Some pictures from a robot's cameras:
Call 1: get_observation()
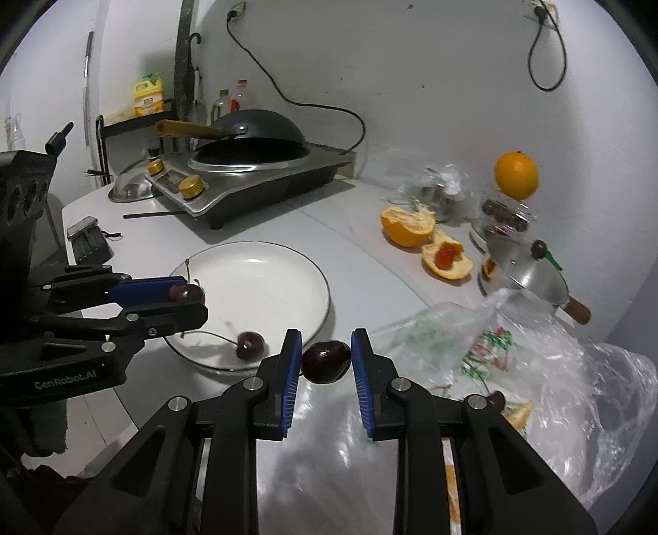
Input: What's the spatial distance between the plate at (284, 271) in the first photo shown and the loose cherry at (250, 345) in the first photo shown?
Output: 119 millimetres
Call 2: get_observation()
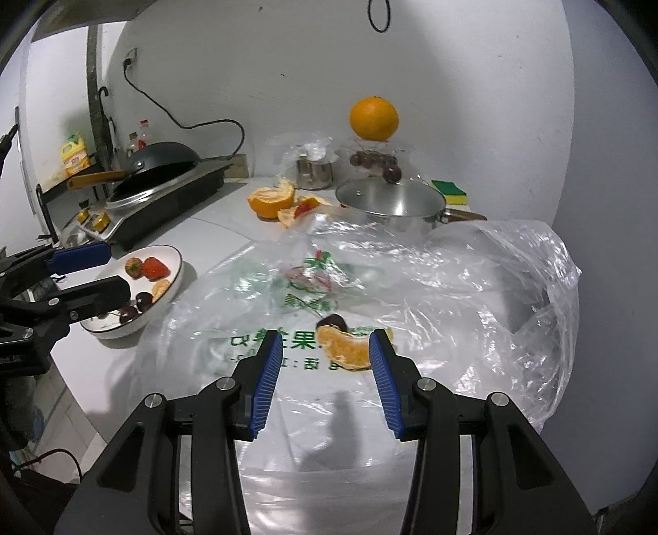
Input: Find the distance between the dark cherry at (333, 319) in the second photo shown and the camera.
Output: 229 millimetres
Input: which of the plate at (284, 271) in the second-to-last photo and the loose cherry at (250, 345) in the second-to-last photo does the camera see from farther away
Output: the plate
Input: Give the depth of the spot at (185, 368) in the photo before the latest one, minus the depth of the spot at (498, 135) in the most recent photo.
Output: -227 millimetres
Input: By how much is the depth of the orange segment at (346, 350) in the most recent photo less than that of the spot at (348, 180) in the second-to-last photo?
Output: 472 millimetres
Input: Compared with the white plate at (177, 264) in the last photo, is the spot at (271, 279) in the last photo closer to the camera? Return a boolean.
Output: true
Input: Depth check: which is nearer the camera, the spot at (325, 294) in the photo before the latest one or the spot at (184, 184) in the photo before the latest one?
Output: the spot at (325, 294) in the photo before the latest one
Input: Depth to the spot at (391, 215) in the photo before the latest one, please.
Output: 417 millimetres
